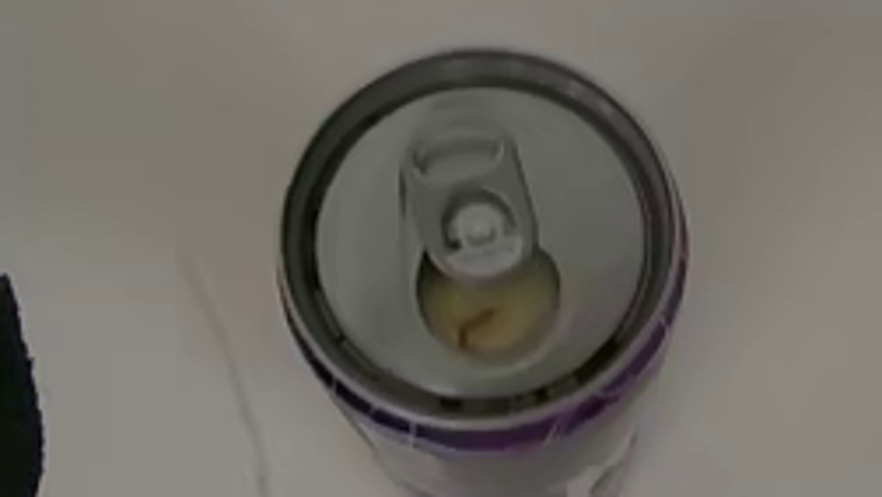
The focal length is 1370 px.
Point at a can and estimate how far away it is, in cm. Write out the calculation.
Pixel: (477, 218)
Endpoints: (280, 227), (662, 354)
Apparent size = √((662 − 280)² + (354 − 227)²) = 403 px
Physical size ≈ 5.4 cm
Depth = focal length × physical size / apparent size = 1370 × 5.4 / 403 = 18.4 cm
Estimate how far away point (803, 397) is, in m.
0.33
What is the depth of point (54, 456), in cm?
31.6
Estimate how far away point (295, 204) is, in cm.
18.3
